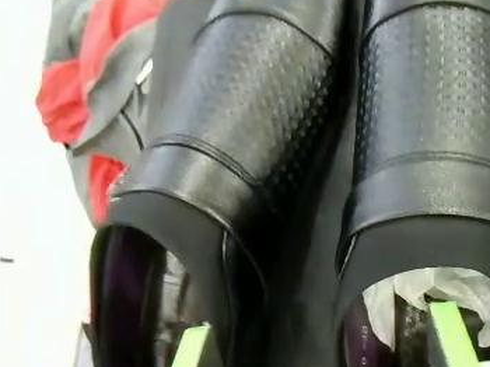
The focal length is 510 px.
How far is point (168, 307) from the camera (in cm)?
24.8
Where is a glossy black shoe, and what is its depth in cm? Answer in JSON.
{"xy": [188, 243], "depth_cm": 17.5}
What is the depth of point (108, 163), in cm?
72.1
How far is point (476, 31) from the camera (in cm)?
19.5
